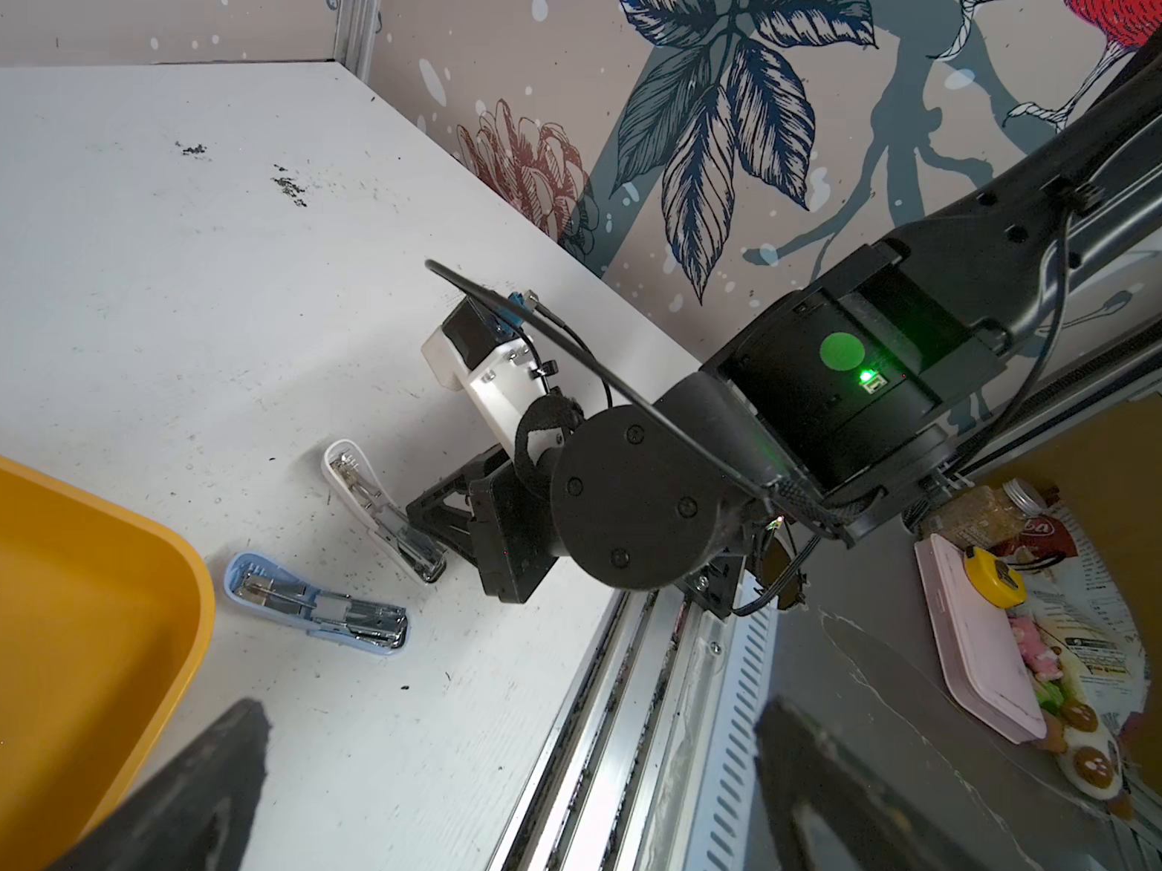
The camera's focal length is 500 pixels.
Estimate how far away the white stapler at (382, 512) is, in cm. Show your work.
Actual size ~ 12.2 cm
Edge pixels: (327, 448), (439, 577)
Apparent size = sqrt((439 - 327)**2 + (577 - 448)**2) = 171 px
Depth = focal length * actual size / apparent size = 500 * 12.2 / 171 = 35.7 cm
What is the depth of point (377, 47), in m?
0.77
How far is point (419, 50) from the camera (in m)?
0.74
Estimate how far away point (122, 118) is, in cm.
48.5
